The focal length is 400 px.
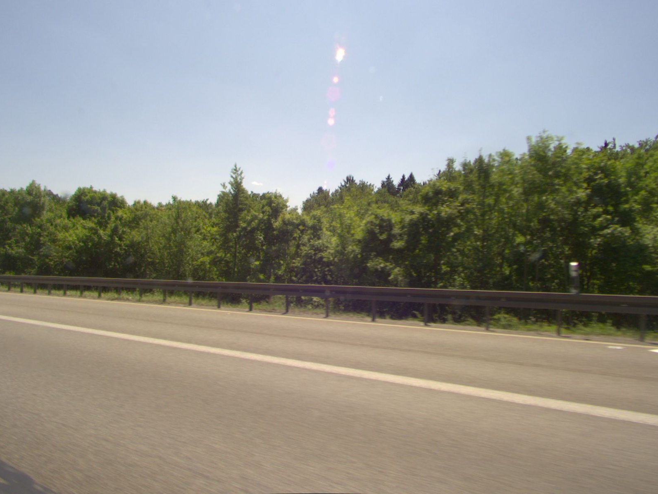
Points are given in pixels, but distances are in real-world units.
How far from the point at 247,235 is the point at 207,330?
48.4ft

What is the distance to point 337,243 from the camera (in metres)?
17.6

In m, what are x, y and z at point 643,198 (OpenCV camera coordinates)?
(13.29, -1.95, 17.65)

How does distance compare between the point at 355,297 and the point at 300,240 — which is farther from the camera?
the point at 300,240

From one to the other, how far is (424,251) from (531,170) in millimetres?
4354

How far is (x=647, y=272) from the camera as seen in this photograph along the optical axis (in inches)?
560

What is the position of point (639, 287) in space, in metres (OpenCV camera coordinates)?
(11.41, 1.45, 15.27)

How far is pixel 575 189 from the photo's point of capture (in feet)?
50.2

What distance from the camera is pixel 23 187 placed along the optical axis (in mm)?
33209

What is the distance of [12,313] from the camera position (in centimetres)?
1068

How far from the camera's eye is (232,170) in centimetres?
2523

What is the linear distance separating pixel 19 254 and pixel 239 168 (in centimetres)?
1893

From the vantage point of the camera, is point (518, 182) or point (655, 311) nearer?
point (655, 311)

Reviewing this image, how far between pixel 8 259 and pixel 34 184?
22.4 ft

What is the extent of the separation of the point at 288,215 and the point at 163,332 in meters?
14.5

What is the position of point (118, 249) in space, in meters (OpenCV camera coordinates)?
(-14.31, 0.16, 26.86)

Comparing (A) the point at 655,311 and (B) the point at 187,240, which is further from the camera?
(B) the point at 187,240

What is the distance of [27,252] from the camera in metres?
33.5

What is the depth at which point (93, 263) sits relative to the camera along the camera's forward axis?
104 feet

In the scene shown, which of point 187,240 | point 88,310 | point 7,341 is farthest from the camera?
point 187,240

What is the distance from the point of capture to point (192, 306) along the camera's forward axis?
42.1 feet

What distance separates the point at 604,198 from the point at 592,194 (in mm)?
420

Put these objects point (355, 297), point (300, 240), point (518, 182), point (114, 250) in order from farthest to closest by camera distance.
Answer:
1. point (114, 250)
2. point (300, 240)
3. point (518, 182)
4. point (355, 297)
